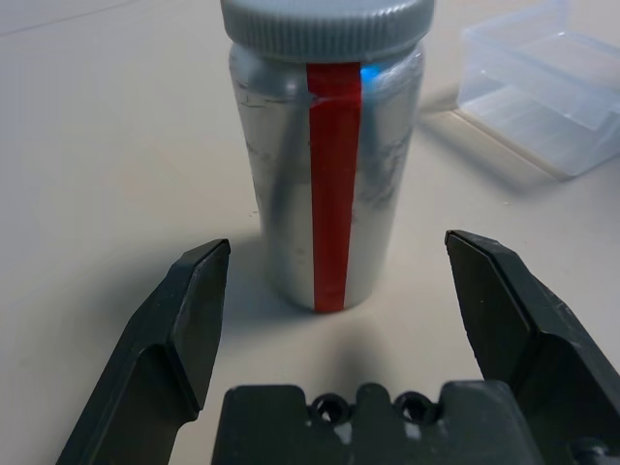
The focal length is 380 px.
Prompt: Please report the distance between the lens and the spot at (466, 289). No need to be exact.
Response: It's roughly 11 cm from the lens.

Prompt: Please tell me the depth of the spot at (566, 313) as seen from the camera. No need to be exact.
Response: It's 8 cm away.

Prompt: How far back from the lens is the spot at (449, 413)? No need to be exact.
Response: Its depth is about 6 cm.

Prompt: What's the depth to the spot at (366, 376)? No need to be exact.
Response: I'd say 15 cm.

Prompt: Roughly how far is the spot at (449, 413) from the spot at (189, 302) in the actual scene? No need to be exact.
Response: Close to 6 cm.

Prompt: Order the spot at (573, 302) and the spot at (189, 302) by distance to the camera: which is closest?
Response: The spot at (189, 302) is closest.

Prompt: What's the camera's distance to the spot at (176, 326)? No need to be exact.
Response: Close to 8 cm.

